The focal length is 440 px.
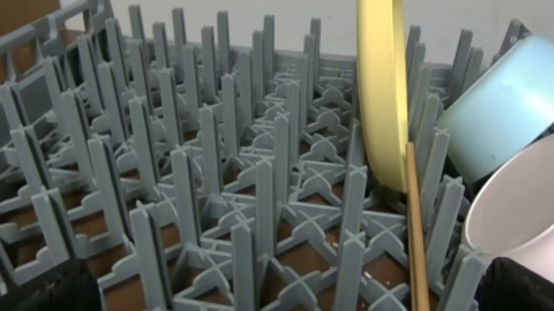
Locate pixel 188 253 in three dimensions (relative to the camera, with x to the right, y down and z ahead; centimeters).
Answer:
(-5.9, 6.5, 29.7)

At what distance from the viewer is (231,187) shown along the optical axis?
1.169 feet

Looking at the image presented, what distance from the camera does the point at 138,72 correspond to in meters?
0.454

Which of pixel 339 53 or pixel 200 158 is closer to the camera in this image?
pixel 200 158

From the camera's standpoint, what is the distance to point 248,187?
366 millimetres

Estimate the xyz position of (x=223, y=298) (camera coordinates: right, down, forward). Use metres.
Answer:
(-0.033, 0.087, 0.274)

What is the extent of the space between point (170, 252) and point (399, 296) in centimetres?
15.0

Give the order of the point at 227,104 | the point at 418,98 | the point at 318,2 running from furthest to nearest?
the point at 318,2, the point at 418,98, the point at 227,104

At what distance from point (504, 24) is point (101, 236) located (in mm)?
508

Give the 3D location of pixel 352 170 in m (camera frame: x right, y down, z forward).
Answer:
(0.043, 0.008, 0.250)

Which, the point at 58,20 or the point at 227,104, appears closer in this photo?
the point at 227,104

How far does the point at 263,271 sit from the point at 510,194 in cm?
15.3

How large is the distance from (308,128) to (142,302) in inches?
8.88

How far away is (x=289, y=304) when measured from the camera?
0.877 feet

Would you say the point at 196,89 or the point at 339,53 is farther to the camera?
the point at 339,53

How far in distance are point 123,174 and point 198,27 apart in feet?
1.063

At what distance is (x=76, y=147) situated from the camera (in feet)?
1.138

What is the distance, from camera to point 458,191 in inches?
9.33

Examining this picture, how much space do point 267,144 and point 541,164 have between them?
22.7 centimetres

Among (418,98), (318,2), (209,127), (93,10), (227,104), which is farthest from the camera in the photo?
(318,2)

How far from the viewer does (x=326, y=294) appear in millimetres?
278

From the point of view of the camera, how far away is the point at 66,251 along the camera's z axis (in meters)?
0.249

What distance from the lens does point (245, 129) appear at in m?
0.427
